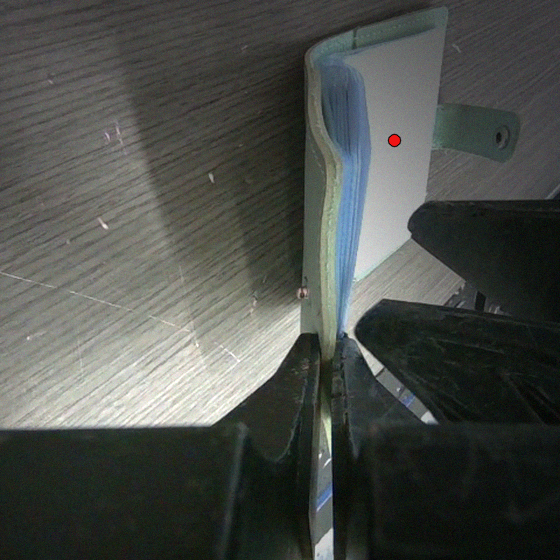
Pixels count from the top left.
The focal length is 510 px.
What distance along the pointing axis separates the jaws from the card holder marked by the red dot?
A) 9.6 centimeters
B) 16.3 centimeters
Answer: A
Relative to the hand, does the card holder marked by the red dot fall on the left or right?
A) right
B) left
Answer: A
